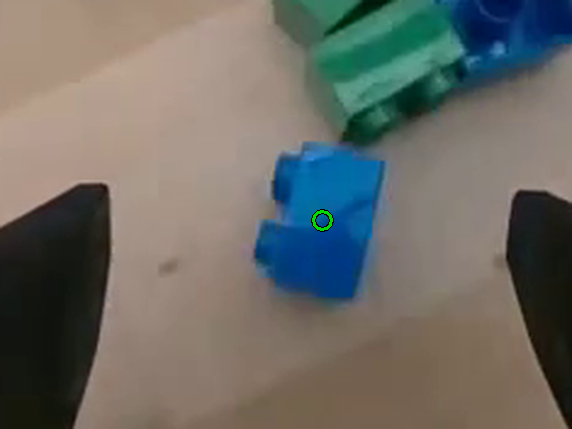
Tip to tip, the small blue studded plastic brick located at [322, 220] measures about 3.3 centimetres.
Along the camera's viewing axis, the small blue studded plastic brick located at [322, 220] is 17.0 centimetres out.
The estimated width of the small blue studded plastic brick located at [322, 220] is 2.1 centimetres.
